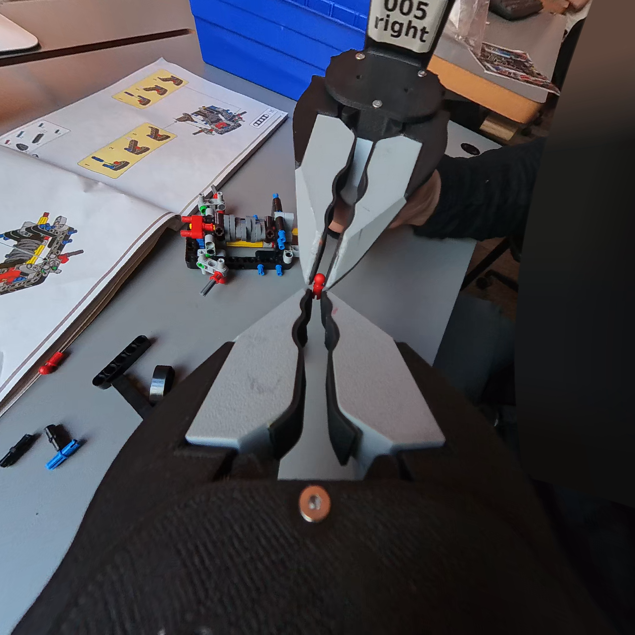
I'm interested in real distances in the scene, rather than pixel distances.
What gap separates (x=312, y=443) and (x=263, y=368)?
116mm

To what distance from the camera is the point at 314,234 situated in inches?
5.28

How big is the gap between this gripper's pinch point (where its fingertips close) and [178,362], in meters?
0.113

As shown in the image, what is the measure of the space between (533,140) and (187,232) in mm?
377

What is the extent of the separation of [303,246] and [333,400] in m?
0.088

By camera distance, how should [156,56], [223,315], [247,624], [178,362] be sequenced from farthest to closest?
[156,56] > [223,315] > [178,362] > [247,624]

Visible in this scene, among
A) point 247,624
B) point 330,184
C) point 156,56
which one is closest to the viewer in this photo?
point 247,624

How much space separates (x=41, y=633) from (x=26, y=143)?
0.380 metres

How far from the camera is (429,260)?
29.3 centimetres

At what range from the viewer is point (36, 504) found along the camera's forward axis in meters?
0.137

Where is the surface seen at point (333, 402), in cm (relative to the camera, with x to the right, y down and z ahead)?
(0.5, 2.4, 7.4)

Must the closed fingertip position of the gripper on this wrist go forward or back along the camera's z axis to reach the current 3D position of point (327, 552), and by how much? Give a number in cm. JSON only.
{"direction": "back", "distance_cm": 10.8}

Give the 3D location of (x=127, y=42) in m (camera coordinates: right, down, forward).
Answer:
(-0.288, -0.416, 0.403)

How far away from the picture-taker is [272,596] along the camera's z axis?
4.0cm

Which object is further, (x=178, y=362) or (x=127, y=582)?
(x=178, y=362)

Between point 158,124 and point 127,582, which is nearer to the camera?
point 127,582

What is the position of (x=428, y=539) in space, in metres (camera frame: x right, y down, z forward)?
(0.019, 0.038, 0.045)

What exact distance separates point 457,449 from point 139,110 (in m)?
0.445

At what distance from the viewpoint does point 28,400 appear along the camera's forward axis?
0.517ft

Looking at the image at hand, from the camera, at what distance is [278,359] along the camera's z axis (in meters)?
0.088

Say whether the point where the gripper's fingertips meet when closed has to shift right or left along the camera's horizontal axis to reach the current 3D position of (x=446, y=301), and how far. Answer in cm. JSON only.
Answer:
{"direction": "right", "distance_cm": 13.0}

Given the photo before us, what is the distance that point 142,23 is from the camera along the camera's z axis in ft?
1.460

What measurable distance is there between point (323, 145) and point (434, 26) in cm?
9.0

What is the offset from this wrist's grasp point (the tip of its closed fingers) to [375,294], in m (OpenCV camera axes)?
(0.055, -0.006, 0.100)

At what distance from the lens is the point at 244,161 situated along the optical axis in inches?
12.28

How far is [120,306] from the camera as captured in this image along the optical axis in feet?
0.649
